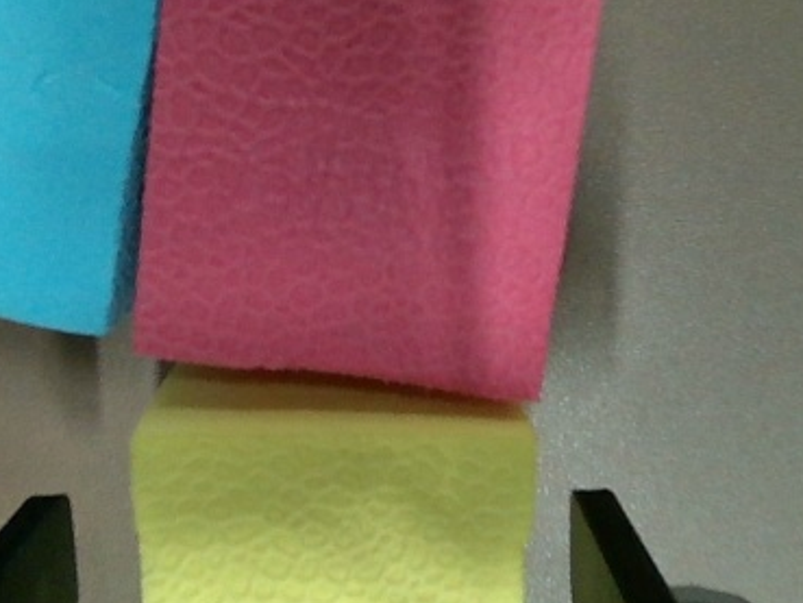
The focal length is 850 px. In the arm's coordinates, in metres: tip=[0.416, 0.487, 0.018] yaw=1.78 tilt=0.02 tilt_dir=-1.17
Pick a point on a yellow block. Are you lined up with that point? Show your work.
Yellow block: pixel (331, 556)
Going straight down, the gripper lands at: (323, 506)
Error right in the picture ≈ 0.004 m
Error up in the picture ≈ 0.013 m, after correcting for the viewing angle (in raw pixels, the point is below the landing spot)
Picture right, in the arm's axes = (cos(yaw), sin(yaw)) = (cos(1.78), sin(1.78)) = (-0.208, 0.978)
Picture up, in the arm's axes = (-sin(yaw), cos(yaw)) = (-0.978, -0.208)
Move = error right * picture right + error up * picture up = 0.004 * (-0.208, 0.978) + 0.013 * (-0.978, -0.208) = (-0.014, 0.001) m
Target = tip + move = (0.416, 0.487) + (-0.014, 0.001) = (0.402, 0.488) m
Distance to move = sqrt((-0.014)^2 + 0.001^2) = 0.014 m
Lined up (within 0.02 m)? 0.014 < 0.02, so yes
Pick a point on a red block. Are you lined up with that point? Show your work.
Red block: pixel (364, 186)
Going straight down, the gripper lands at: (323, 506)
Error right in the picture ≈ 0.009 m
Error up in the picture ≈ 0.068 m
Picture right, in the arm's axes = (cos(yaw), sin(yaw)) = (cos(1.78), sin(1.78)) = (-0.208, 0.978)
Picture up, in the arm's axes = (-sin(yaw), cos(yaw)) = (-0.978, -0.208)
Move = error right * picture right + error up * picture up = 0.009 * (-0.208, 0.978) + 0.068 * (-0.978, -0.208) = (-0.068, -0.005) m
Target = tip + move = (0.416, 0.487) + (-0.068, -0.005) = (0.348, 0.482) m
Distance to move = sqrt((-0.068)^2 + (-0.005)^2) = 0.068 m
Lined up (within 0.02 m)? 0.068 >= 0.02, so no
